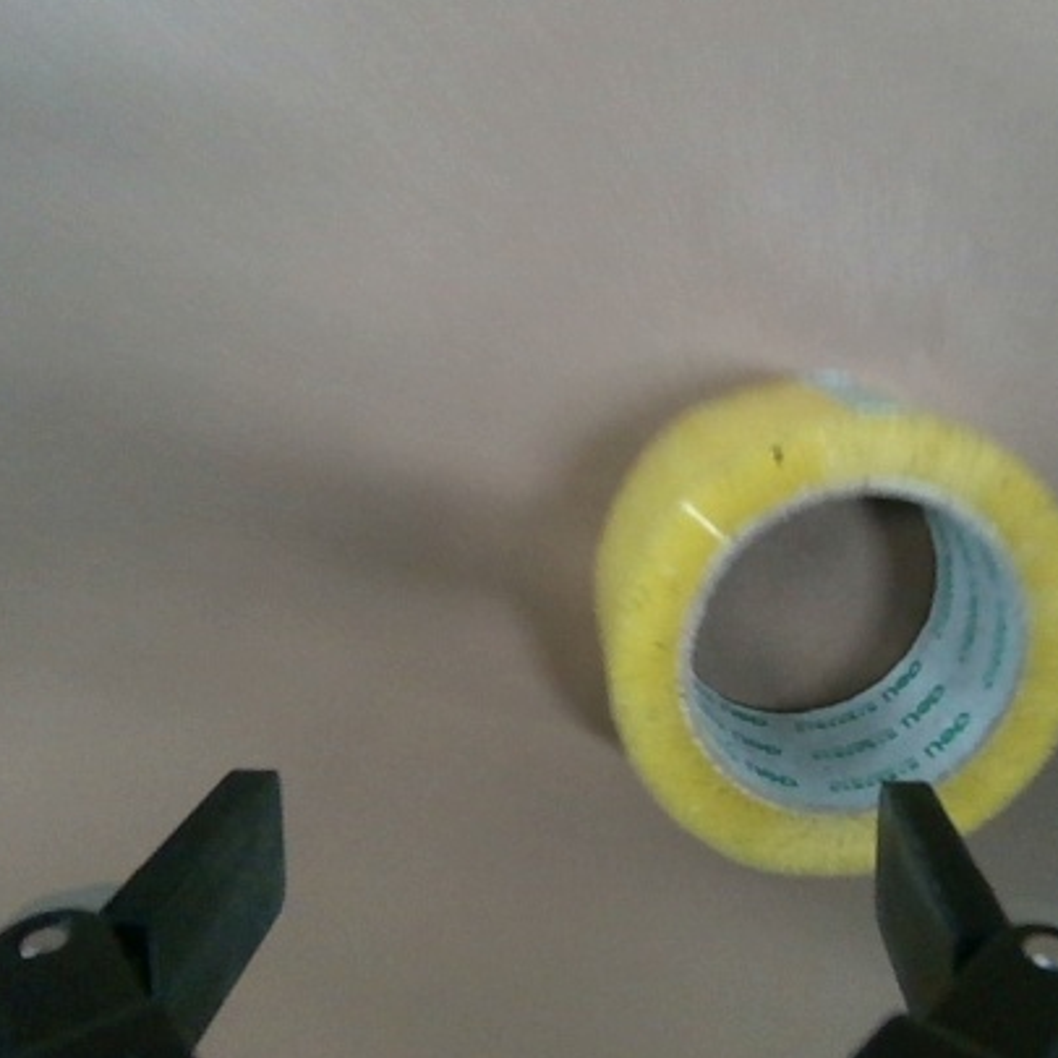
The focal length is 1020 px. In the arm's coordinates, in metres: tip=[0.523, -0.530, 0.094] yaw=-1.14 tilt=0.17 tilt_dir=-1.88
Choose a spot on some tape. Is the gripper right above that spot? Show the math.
Tape: pixel (847, 612)
Spot straight below the gripper: (557, 622)
Offset right in the image ~ 0.075 m
Offset up in the image ~ 0.000 m
Image right, in the arm's axes = (cos(yaw), sin(yaw)) = (cos(-1.14), sin(-1.14)) = (0.418, -0.909)
Image up, in the arm's axes = (-sin(yaw), cos(yaw)) = (0.909, 0.418)
Move = offset right * image right + offset up * image up = 0.075 * (0.418, -0.909) + 0.000 * (0.909, 0.418) = (0.031, -0.068) m
Target = tip + move = (0.523, -0.530) + (0.031, -0.068) = (0.554, -0.598) m
Distance to move = sqrt(0.031**2 + (-0.068)**2) = 0.075 m
Lined up (within 0.02 m)? 0.075 >= 0.02, so no
